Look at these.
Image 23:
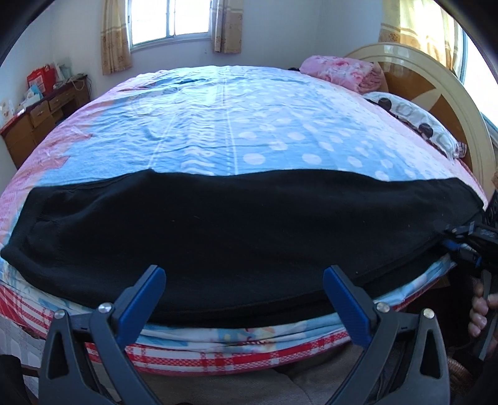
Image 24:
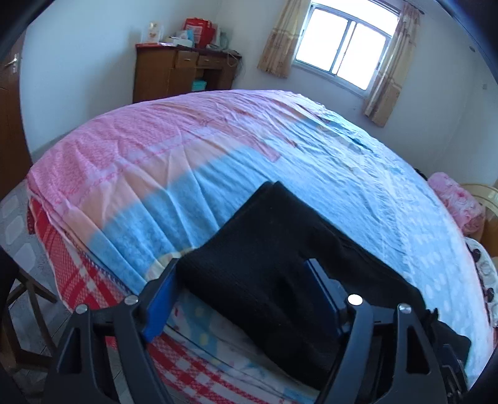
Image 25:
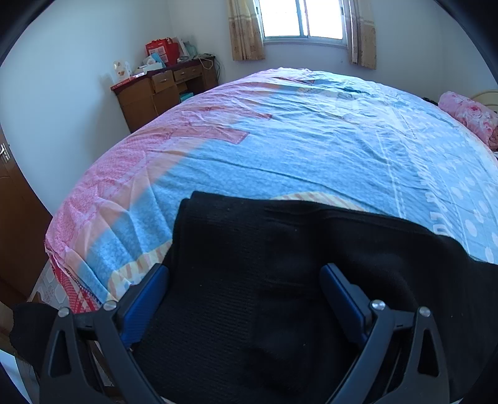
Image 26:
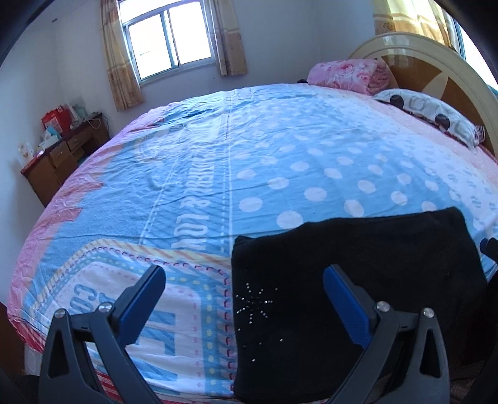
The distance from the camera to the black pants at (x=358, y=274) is 13.6 centimeters.
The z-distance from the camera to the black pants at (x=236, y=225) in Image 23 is 16.4 centimeters.
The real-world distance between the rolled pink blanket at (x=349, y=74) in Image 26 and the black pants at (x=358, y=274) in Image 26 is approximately 129.3 centimeters.
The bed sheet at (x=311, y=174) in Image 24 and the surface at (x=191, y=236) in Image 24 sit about 22.5 centimeters from each other.
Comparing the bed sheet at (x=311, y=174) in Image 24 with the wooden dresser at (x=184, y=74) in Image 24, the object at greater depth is the wooden dresser.
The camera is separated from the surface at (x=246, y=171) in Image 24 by 22.2 centimeters.
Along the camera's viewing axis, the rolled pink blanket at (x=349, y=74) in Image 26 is 83.5 centimeters out.
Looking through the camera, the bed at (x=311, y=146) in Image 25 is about 23.5 centimeters away.
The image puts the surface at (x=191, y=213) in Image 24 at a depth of 15.3 centimeters.
